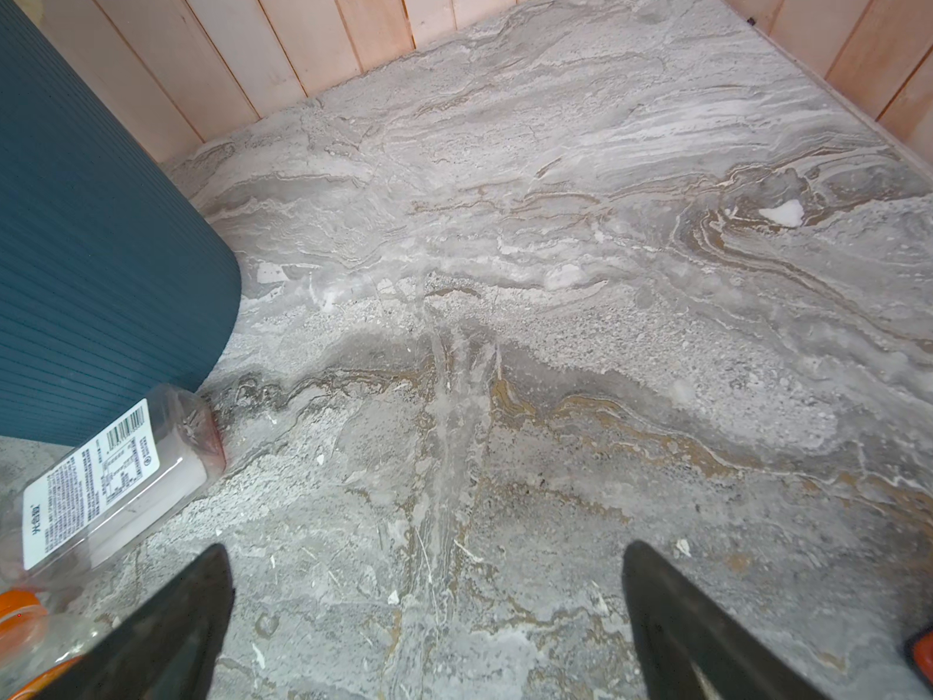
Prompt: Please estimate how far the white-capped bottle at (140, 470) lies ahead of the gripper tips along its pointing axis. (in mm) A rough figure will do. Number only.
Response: 115

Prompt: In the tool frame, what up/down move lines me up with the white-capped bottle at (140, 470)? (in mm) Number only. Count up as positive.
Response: -82

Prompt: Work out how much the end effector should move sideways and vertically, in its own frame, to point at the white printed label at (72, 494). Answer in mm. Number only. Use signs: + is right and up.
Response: -212, -101

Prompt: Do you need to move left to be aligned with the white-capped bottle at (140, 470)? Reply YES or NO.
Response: YES

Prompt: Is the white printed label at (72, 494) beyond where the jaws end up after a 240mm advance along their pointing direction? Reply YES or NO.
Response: NO

